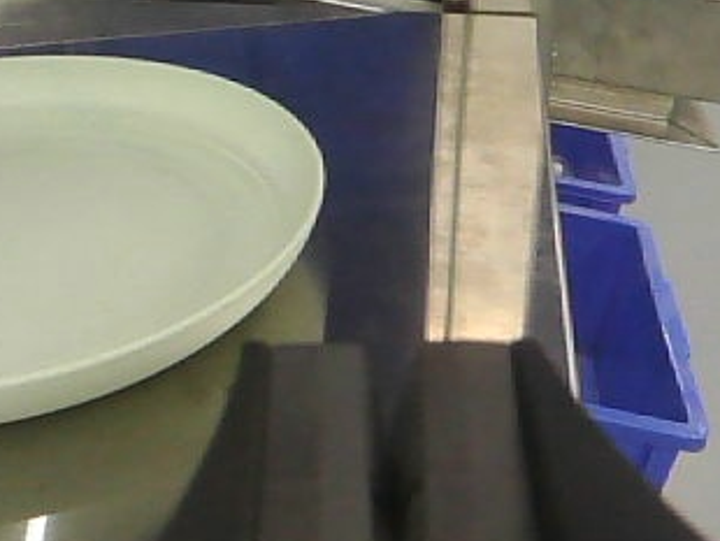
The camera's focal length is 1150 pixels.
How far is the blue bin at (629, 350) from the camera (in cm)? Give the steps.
Real size ≈ 30.1 cm
Edges: (596, 211), (662, 484)
Apparent size = sqrt((662 - 596)^2 + (484 - 211)^2) = 281 px
Distance = focal length * real size / apparent size = 1150 * 30.1 / 281 = 123.2 cm
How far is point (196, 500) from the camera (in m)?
0.09
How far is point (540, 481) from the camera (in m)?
0.09
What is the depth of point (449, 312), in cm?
37.8
